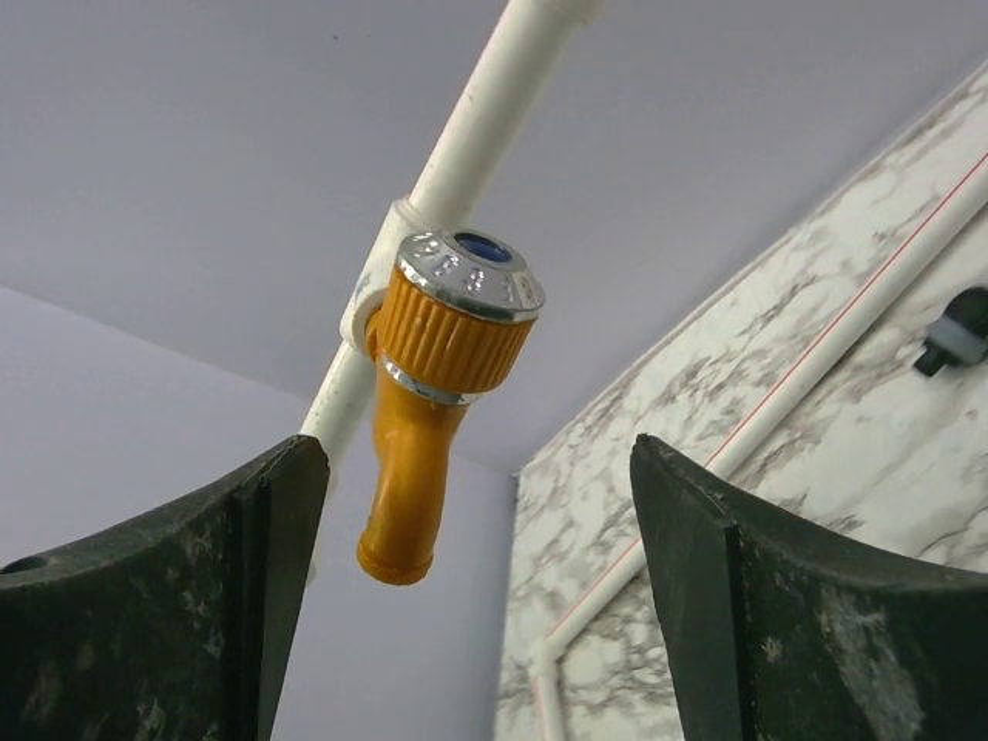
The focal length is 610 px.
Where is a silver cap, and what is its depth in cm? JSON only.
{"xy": [468, 269], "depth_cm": 13.5}
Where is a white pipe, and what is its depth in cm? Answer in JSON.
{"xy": [965, 199], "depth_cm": 44.5}
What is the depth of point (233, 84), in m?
0.584
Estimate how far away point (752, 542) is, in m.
0.082
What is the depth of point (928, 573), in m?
0.069
